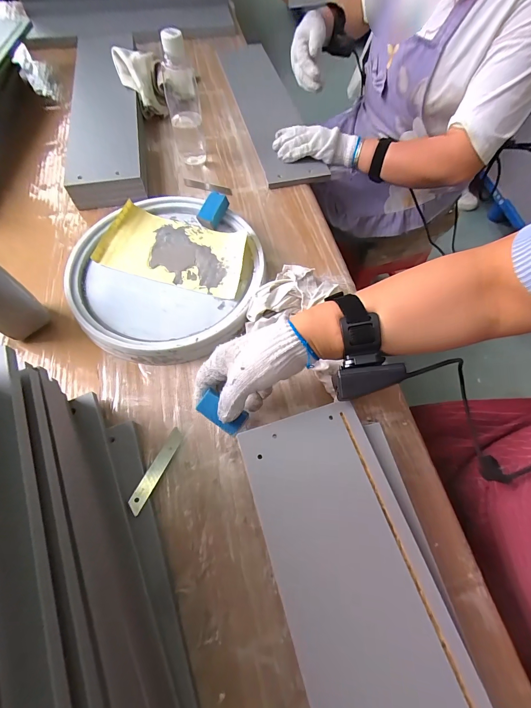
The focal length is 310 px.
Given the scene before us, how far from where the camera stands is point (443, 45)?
0.518 metres

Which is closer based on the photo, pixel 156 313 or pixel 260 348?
pixel 260 348

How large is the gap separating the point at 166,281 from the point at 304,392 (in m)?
0.269

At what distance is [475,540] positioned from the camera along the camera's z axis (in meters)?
0.456

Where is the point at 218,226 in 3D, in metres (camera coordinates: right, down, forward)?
(-0.080, -0.215, 0.520)

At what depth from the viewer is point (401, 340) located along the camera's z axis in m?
0.296

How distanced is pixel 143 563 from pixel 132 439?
0.442 feet

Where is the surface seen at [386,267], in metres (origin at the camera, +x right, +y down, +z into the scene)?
(0.407, -0.290, 1.037)

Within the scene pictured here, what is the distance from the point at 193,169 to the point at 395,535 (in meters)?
0.704

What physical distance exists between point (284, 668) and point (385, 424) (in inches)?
10.81

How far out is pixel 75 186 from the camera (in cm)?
53.2

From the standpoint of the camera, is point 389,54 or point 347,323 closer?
point 347,323

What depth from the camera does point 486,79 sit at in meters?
0.485

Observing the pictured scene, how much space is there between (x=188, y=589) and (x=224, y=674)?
79 mm

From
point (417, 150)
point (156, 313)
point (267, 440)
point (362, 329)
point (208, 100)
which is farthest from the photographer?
point (208, 100)

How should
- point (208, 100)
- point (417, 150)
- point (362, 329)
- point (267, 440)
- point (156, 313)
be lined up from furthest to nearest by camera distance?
point (208, 100)
point (417, 150)
point (156, 313)
point (267, 440)
point (362, 329)

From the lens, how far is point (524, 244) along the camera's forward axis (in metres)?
0.240

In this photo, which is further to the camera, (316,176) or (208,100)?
(208,100)

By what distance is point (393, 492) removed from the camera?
296 mm

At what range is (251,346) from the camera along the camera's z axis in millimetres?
306

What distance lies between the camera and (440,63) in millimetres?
534

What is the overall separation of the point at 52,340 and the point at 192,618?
1.329 feet

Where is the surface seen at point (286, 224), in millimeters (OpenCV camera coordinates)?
(39, -236, 562)
